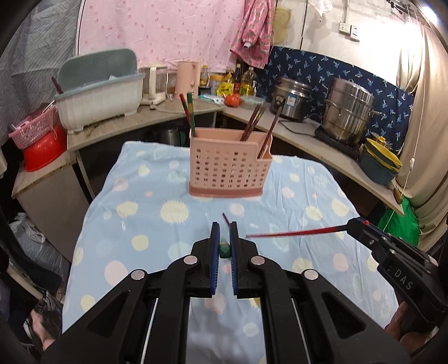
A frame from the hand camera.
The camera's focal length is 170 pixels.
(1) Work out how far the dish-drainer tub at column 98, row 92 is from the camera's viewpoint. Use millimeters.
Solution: ~452 mm.
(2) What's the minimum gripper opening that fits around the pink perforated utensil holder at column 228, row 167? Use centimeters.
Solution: ~18 cm.
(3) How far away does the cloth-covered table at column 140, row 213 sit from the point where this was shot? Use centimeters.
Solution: ~33 cm.
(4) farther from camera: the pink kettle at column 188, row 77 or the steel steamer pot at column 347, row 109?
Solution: The pink kettle.
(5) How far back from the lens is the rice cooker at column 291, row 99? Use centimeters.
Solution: ~90 cm.
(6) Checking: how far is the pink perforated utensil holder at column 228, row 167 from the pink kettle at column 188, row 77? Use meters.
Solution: ~0.78 m.
